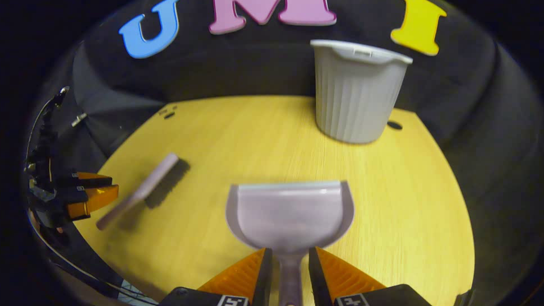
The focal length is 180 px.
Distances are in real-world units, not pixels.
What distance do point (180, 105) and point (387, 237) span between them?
0.88 metres

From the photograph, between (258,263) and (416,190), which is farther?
(416,190)

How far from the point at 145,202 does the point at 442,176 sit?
62.7 cm

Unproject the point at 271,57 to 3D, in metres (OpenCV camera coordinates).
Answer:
(-0.010, -0.334, 0.478)

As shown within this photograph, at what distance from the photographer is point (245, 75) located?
56.2cm

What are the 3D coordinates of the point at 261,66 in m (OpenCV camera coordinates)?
(-0.041, -0.318, 0.517)

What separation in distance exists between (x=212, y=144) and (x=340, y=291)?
417 mm

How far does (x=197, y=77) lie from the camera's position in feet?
1.93

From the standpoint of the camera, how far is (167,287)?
0.510 ft

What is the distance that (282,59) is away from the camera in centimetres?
47.7

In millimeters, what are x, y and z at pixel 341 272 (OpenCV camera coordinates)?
(44, 87, 86)

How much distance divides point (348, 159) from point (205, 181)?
0.28 meters

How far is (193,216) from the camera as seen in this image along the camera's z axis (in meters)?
0.26

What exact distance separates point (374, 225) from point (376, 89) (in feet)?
0.87

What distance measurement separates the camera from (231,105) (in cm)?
59.9

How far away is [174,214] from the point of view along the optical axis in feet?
0.88

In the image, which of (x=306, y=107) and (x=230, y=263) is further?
(x=306, y=107)

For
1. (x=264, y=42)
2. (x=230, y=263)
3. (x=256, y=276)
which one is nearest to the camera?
(x=256, y=276)

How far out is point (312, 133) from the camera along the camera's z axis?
1.339ft

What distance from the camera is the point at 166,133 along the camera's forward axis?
0.53 m

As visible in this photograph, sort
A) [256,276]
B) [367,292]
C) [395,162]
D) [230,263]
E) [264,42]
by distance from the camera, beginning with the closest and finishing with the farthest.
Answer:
[367,292] → [256,276] → [230,263] → [395,162] → [264,42]

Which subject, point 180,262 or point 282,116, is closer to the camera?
point 180,262

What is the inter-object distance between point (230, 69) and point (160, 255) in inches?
24.05
